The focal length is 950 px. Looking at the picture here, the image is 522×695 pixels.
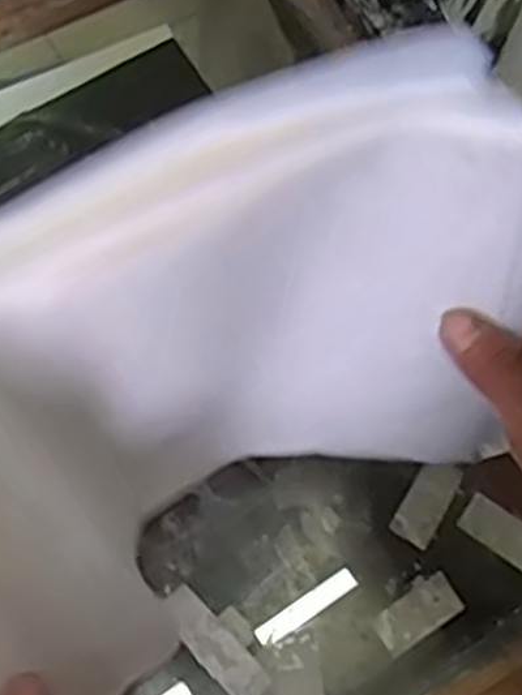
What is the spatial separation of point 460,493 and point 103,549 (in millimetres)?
267

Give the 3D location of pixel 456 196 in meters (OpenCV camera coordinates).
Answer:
(0.072, -0.056, 0.347)

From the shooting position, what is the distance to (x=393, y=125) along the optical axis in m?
0.315

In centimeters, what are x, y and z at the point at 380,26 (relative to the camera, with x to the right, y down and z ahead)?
(9.3, -25.0, 72.4)

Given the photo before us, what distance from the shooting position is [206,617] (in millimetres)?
583

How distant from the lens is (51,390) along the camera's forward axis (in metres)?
0.377

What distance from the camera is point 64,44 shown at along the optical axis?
1.587m

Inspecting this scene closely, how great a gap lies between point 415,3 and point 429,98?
47.3 cm

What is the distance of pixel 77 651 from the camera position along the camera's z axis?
43.0cm

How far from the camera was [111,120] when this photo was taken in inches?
27.52

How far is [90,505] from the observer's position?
422 mm

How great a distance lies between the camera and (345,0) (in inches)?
28.60

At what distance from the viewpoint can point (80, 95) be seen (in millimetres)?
686

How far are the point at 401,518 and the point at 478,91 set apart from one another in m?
0.360

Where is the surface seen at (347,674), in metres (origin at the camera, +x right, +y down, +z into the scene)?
(0.051, 0.194, 0.579)
